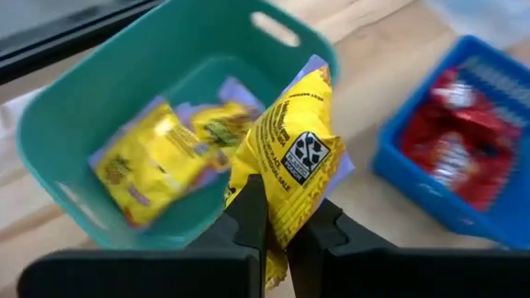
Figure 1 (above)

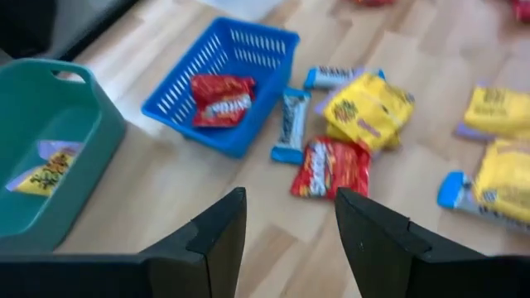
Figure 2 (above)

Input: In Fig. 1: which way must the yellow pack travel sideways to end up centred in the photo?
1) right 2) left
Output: 1
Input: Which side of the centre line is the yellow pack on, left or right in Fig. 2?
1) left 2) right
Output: 2
